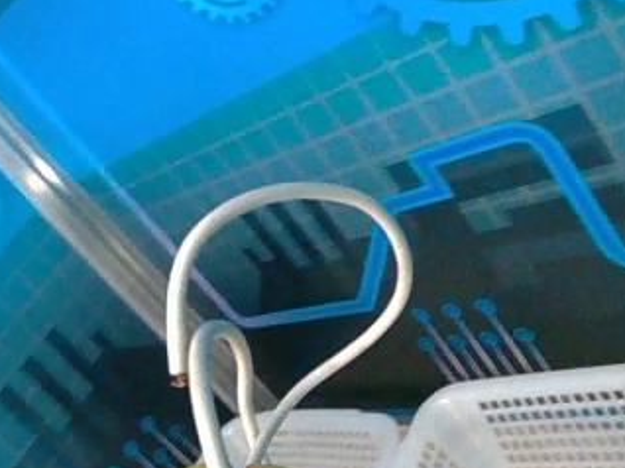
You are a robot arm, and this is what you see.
### In this picture, how far from the camera is point [46, 124]? (Unit: meters) A rough figure will do.
Maybe 0.83 m.

### I want to know how far point [451, 288] is from the camera. (Unit: meters) A rough figure will do.
Somewhere near 0.72 m.

### Camera-to-point [118, 179] range? (Unit: meters) A rough figure will do.
Around 0.84 m.

### Depth reading at point [132, 317]? (Unit: meters) A rough figure will do.
0.94 m or so.

